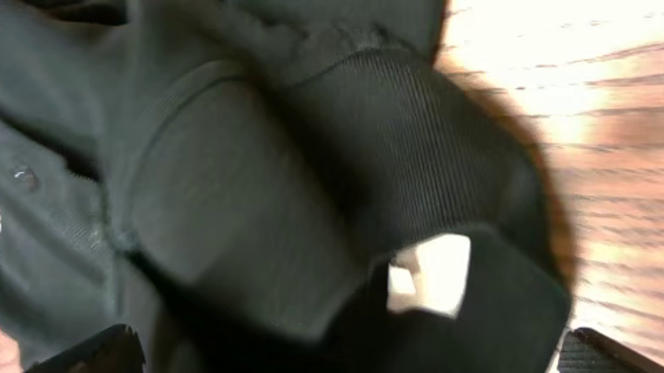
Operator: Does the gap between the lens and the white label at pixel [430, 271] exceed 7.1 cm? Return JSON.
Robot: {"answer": true}
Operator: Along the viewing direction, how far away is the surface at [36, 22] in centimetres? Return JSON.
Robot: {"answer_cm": 14.3}
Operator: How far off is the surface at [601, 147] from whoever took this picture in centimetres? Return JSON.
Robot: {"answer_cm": 13.2}
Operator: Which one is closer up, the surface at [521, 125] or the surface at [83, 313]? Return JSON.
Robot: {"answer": "surface at [521, 125]"}
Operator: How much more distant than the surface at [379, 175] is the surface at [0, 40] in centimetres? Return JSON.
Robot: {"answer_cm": 2.3}
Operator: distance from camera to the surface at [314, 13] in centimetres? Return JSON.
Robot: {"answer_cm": 15.6}
